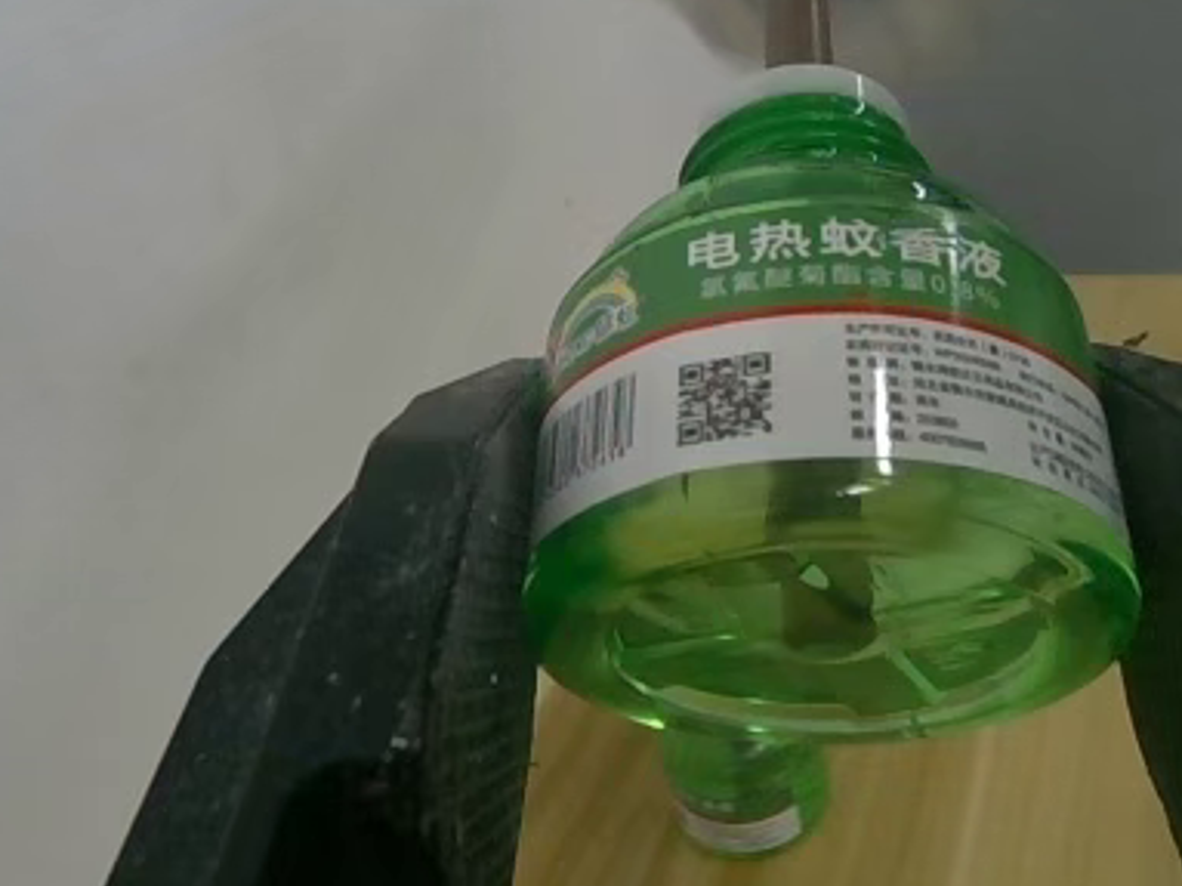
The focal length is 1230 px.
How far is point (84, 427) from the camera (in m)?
0.33
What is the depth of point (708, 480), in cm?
7.3
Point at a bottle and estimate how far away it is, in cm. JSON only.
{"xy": [831, 523], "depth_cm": 7.1}
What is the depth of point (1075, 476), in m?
0.08
